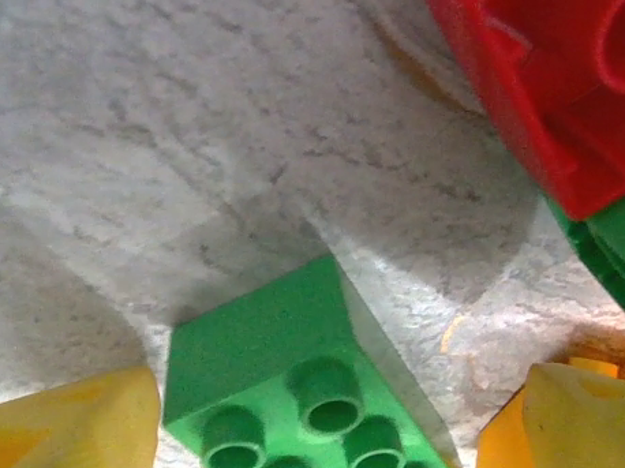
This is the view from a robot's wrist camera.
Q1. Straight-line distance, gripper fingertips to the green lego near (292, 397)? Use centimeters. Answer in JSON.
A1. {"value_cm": 1.8}

